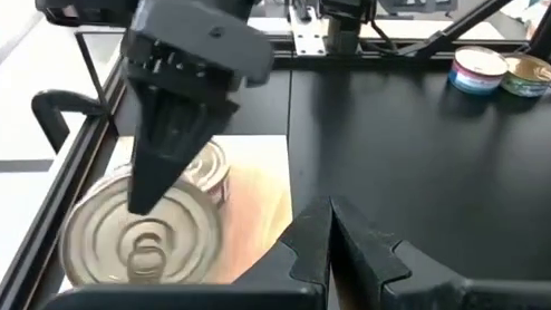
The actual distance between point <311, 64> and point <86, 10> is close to 47 centimetres.
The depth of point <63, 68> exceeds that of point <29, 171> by 55 centimetres.
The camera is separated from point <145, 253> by 22 centimetres.
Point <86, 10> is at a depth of 20 centimetres.
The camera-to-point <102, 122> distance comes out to 51 centimetres.
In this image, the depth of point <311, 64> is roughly 62 centimetres.
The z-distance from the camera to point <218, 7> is 20 centimetres.
